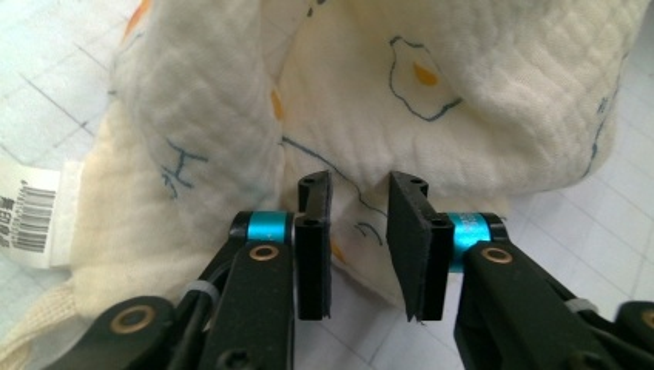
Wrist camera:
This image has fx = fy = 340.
Is the distance from the camera to the surface at (x=287, y=261) smaller than the distance from the camera to the barcode label at (x=31, y=221)? Return a boolean.
true
how about the surface at (x=324, y=265), is it farther than 0.2 m from the camera
Return a boolean.
false
which one closer to camera, the surface at (x=418, y=233) or the surface at (x=347, y=335)?
the surface at (x=418, y=233)
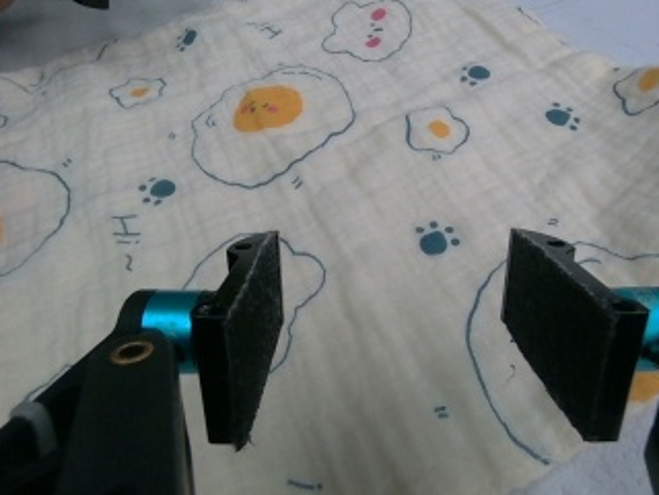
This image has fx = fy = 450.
Is the distance from the camera to the cloth at (x=365, y=155) smaller than the distance from the camera to the surface at (x=87, y=110)? Return a boolean.
true
how about the surface at (x=180, y=281), is it farther than 0.26 m from the camera
Return a boolean.
false
which one closer to camera, the surface at (x=258, y=378) or the surface at (x=29, y=178)?
the surface at (x=258, y=378)
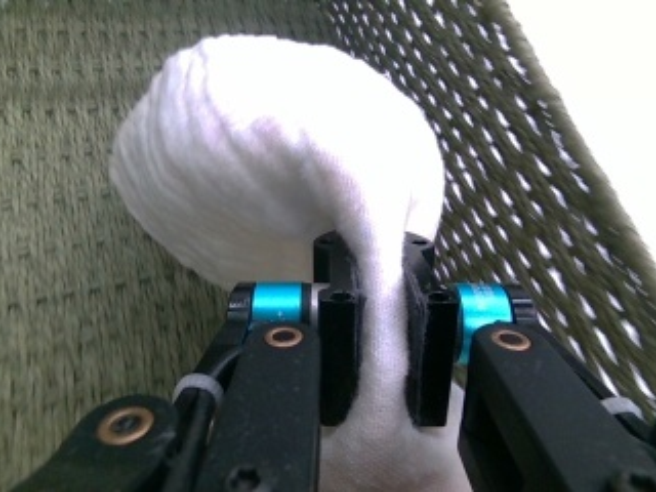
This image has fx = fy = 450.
Is the distance from the camera to the basket wall at (x=548, y=206) smaller than the distance from the camera to the surface at (x=624, y=169)? Return a boolean.
true
how about the surface at (x=66, y=60), is it farther than 0.49 m from the camera
Return a boolean.
false
which one closer to camera, the surface at (x=97, y=42) or the surface at (x=296, y=296)?
the surface at (x=296, y=296)
